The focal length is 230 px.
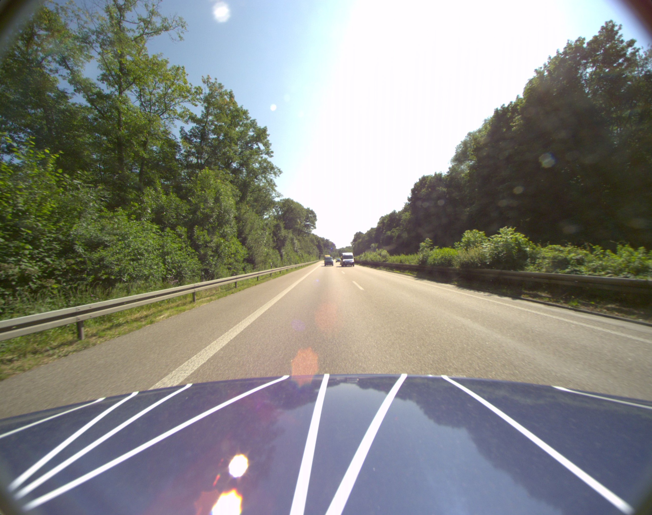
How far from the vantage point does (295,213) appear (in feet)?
259

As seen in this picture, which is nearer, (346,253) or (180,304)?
(180,304)

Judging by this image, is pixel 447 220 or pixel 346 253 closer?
pixel 346 253

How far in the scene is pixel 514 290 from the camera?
860cm

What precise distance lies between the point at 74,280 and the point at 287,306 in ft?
20.9

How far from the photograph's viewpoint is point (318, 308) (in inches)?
302

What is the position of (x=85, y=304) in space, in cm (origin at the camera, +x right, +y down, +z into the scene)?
(-648, 120, 614)

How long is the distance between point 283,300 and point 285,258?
2920cm

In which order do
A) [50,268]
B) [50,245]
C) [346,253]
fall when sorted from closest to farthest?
1. [50,268]
2. [50,245]
3. [346,253]

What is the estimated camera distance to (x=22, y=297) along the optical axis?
5.87m

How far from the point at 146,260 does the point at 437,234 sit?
55.8 m

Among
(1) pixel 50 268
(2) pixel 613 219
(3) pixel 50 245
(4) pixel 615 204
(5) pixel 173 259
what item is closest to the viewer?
(1) pixel 50 268

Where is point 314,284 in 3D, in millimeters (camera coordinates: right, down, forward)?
(-789, 1560, 14453)

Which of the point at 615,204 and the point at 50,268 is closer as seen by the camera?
the point at 50,268

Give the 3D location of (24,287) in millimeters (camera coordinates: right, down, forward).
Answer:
(-7670, 682, 5804)

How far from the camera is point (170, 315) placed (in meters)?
7.29

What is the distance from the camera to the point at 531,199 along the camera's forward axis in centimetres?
2431

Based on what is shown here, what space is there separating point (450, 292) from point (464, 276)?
2144mm

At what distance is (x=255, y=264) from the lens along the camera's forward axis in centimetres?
2236

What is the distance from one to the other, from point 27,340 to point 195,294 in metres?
4.77

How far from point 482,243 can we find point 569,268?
6.30m

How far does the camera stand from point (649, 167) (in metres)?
18.7

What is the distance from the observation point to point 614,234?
18387 millimetres
